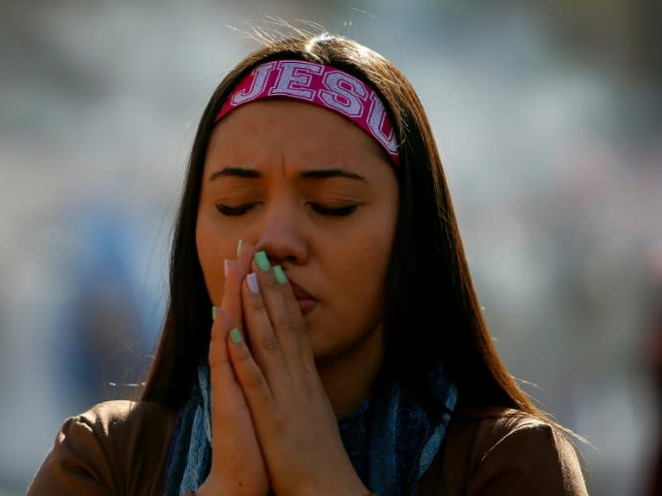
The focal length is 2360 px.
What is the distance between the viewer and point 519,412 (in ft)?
18.6

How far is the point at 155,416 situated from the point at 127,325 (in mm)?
9190

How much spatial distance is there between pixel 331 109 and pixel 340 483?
1.07 meters

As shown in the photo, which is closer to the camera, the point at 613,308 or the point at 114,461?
the point at 114,461

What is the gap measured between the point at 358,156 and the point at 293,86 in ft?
0.88

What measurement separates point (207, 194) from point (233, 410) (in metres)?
0.77

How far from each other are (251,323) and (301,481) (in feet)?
1.53

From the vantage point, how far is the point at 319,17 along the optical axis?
22.2 m

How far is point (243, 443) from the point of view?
205 inches

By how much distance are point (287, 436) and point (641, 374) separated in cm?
1296

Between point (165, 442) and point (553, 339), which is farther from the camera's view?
point (553, 339)

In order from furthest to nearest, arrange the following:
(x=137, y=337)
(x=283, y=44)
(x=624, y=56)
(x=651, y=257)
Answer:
(x=624, y=56)
(x=651, y=257)
(x=137, y=337)
(x=283, y=44)

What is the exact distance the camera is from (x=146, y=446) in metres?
5.85

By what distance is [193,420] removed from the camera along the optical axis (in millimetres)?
5862

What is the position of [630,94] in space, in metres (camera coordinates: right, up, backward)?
(2.91, 1.49, -22.95)

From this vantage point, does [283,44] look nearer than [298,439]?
No

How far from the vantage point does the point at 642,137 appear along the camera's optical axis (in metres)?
21.9

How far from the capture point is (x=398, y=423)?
223 inches

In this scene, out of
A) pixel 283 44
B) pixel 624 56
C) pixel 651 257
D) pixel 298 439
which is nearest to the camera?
pixel 298 439

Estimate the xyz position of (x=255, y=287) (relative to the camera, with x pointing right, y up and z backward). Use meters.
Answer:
(-0.17, -0.09, -5.37)

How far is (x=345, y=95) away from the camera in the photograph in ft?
19.1

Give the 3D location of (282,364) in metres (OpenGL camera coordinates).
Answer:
(-0.11, -0.26, -5.35)

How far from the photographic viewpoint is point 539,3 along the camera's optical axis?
23632 mm
